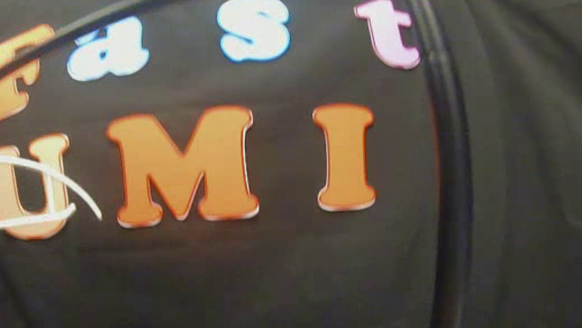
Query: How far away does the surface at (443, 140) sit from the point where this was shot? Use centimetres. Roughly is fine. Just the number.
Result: 17
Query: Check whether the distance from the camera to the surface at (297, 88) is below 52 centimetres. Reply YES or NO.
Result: NO.
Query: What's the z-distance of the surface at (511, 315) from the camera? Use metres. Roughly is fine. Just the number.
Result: 0.92
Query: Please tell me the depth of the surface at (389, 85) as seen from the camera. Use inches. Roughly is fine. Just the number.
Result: 38
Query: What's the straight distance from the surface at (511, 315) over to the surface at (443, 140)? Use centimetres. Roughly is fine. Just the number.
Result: 112
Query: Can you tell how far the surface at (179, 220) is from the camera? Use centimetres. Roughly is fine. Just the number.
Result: 88
